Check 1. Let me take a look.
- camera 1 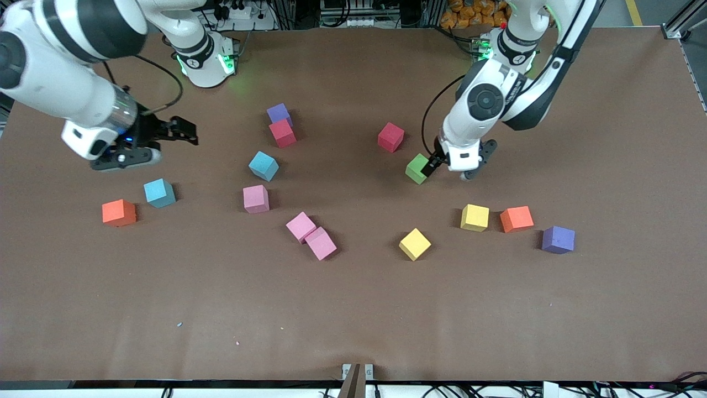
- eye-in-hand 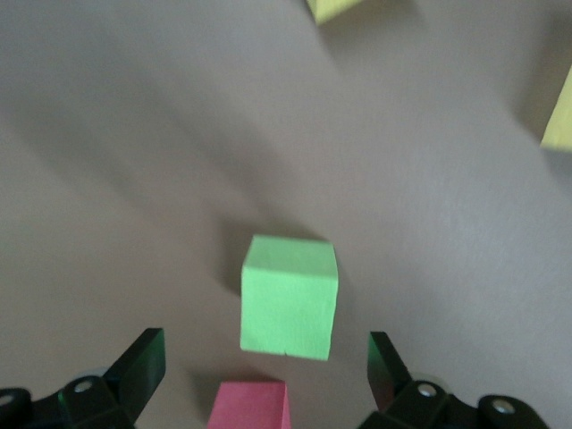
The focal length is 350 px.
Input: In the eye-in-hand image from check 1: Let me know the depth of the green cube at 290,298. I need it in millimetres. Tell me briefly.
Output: Around 213 mm.
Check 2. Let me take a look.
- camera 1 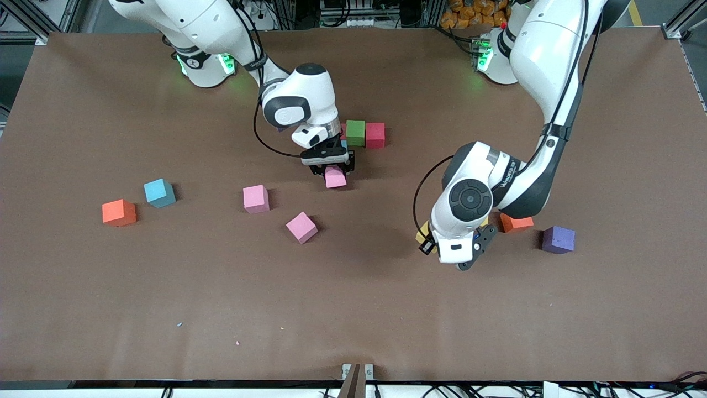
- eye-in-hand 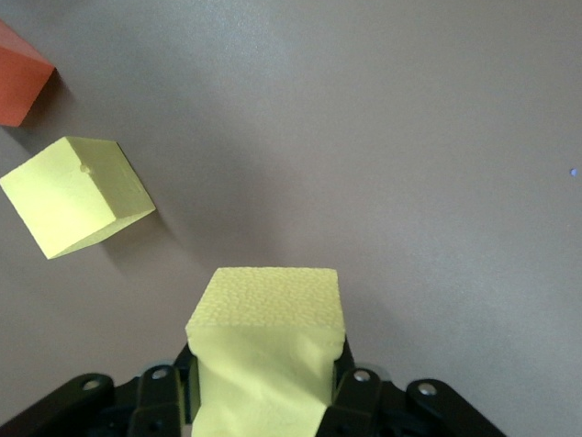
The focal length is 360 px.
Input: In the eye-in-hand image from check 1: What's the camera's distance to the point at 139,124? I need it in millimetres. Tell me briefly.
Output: I'd estimate 249 mm.
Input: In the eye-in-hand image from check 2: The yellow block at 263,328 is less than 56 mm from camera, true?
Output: no
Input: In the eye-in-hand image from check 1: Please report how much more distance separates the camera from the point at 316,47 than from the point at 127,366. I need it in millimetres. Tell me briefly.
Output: Roughly 109 mm.
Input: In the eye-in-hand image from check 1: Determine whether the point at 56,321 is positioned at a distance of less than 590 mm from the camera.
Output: yes
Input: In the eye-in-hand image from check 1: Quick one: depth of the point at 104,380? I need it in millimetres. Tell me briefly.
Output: Estimated at 110 mm.
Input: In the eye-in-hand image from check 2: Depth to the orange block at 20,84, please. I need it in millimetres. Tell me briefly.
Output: About 265 mm.
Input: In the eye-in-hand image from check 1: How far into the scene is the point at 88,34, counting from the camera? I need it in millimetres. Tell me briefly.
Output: The point at 88,34 sits about 234 mm away.
